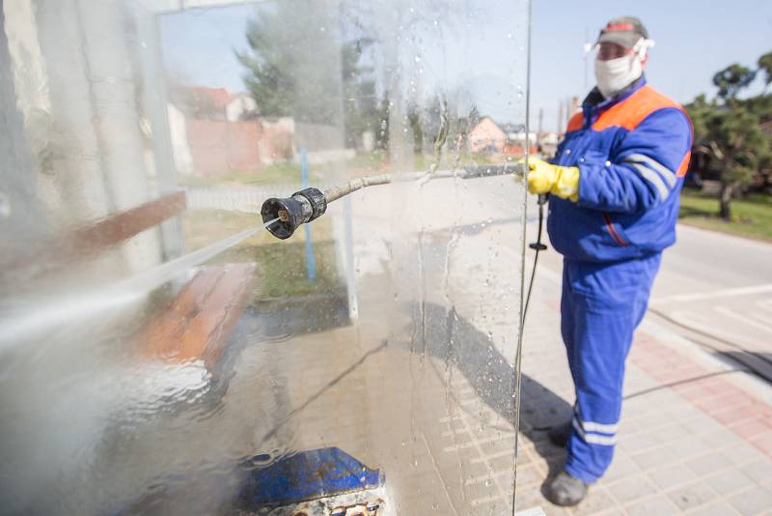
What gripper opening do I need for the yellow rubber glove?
Approximately 0.10 m.
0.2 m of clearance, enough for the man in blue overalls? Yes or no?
No.
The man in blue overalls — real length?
Approximately 1.79 m.
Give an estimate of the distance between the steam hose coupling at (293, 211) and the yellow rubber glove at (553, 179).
Approximately 1.07 m.
